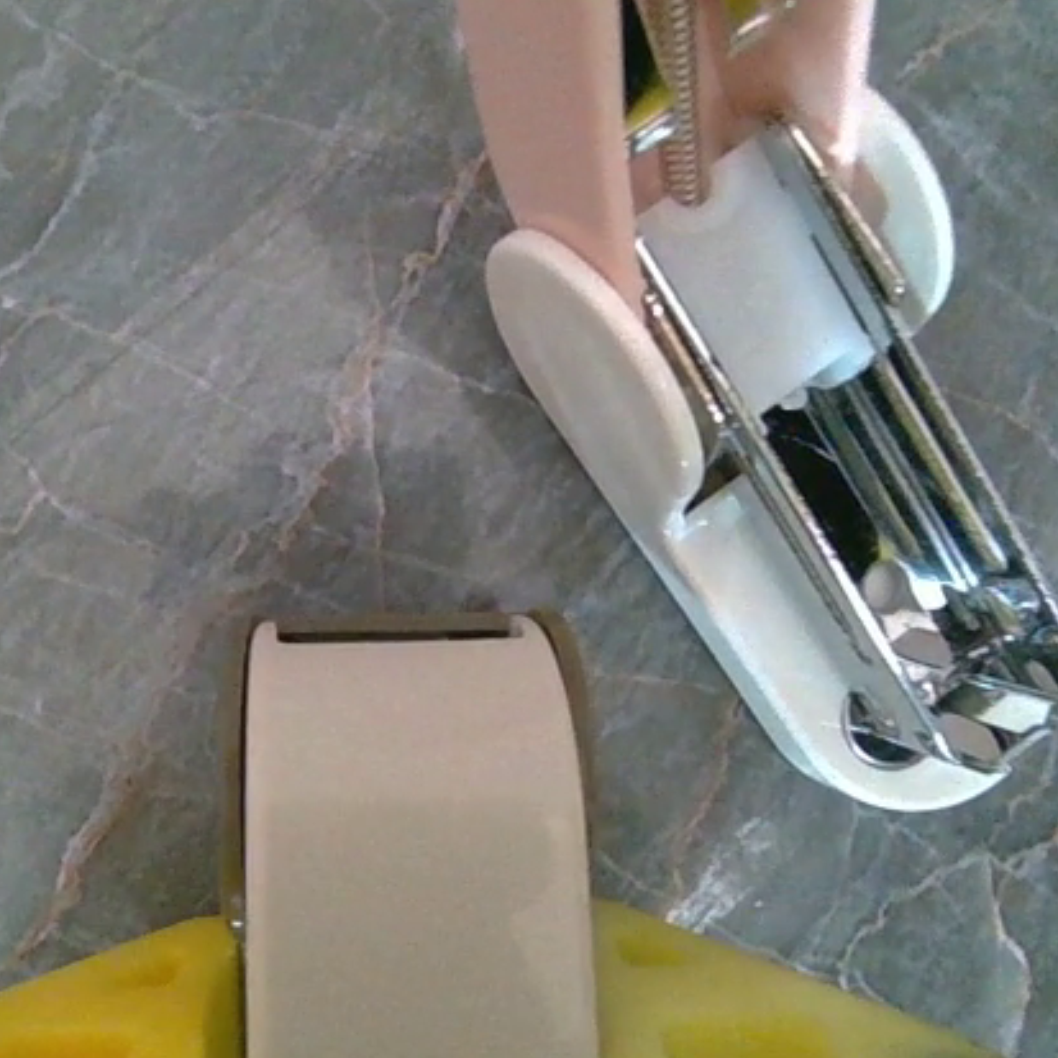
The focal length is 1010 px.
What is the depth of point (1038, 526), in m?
0.102
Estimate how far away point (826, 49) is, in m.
0.068
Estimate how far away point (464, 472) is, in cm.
9.6
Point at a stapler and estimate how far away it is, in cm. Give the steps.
Location: (718, 275)
Endpoints: (559, 430), (929, 315)
Span in the image = sqrt((929 - 559)**2 + (430 - 315)**2) = 387 px
Physical span ~ 3.1 cm
Distance = focal length * physical span / span in the image = 1010 * 3.1 / 387 = 8.1 cm
